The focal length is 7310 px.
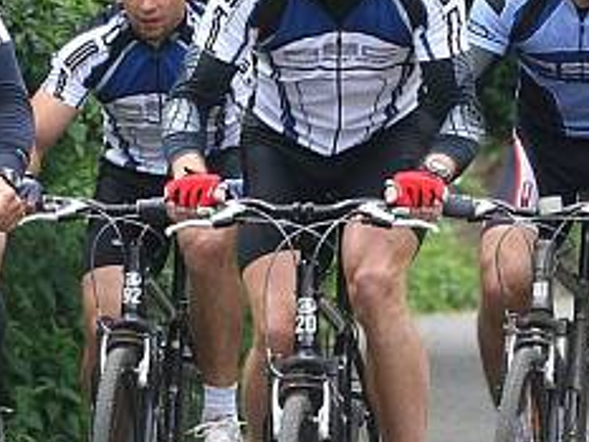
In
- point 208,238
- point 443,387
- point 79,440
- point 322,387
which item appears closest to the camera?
point 322,387

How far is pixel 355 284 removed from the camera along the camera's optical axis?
17.9m

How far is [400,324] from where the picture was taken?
18063 mm

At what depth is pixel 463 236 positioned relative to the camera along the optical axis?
69888mm

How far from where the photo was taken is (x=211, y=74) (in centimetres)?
1849

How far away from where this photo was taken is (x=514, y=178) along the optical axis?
21.2 metres

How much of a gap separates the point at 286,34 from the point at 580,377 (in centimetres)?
197

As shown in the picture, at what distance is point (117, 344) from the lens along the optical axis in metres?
19.8

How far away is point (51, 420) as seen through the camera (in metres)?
25.2

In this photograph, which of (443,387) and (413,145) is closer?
(413,145)

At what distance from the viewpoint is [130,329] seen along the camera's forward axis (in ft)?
65.2

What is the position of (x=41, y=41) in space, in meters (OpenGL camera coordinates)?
(-0.82, 0.58, -23.72)

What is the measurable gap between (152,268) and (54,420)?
4.22m

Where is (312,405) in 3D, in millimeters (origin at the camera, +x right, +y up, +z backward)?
(40, -418, -16545)

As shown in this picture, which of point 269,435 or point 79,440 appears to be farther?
point 79,440

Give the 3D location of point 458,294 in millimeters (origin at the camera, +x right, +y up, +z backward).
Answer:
(1356, -605, -60352)

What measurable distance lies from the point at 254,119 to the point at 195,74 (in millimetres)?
801

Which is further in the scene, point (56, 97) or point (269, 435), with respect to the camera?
point (56, 97)

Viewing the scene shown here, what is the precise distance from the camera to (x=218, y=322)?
2081 cm

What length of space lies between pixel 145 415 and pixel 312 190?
1030 millimetres

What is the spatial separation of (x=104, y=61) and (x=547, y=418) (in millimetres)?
2316

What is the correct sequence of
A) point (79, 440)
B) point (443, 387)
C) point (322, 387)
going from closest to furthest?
point (322, 387)
point (79, 440)
point (443, 387)

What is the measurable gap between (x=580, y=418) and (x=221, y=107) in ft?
4.36
